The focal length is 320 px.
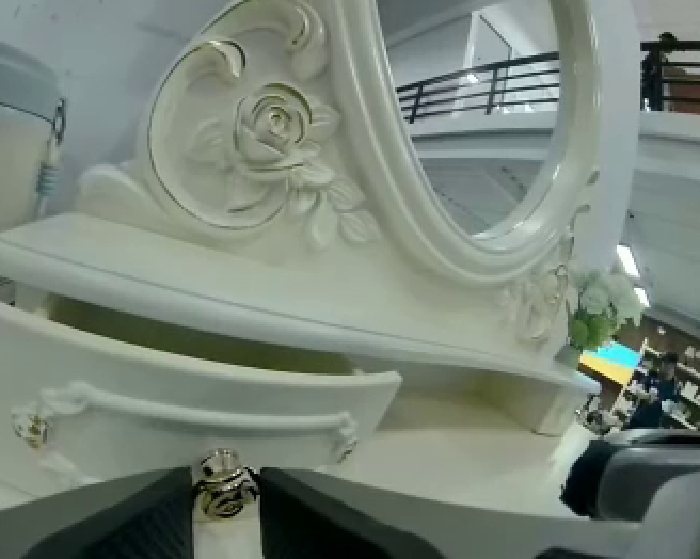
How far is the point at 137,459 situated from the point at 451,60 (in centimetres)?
576.0

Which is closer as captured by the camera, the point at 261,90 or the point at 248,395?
the point at 248,395

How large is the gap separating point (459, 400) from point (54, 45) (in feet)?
1.876

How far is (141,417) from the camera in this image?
0.086m

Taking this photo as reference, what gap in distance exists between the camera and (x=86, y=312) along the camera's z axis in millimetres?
86

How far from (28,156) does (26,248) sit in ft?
0.354

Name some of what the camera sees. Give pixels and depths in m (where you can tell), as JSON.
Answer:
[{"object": "drawer", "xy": [171, 395], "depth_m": 0.090}, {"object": "shelf", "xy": [255, 297]}]

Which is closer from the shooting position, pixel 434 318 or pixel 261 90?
pixel 261 90

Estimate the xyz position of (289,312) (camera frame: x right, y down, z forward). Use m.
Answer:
(-0.023, 0.013, 0.123)

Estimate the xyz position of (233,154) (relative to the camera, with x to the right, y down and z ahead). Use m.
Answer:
(-0.076, -0.089, 0.207)

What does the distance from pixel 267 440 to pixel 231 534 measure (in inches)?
2.17

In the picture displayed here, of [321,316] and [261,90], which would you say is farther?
[261,90]

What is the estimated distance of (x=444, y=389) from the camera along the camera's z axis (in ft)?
1.397

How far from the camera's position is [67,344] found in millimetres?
73

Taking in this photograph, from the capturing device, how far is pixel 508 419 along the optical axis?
435 mm

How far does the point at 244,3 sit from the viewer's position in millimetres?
186

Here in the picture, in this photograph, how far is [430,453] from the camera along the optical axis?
0.259m

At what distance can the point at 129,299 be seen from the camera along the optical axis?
0.084 m
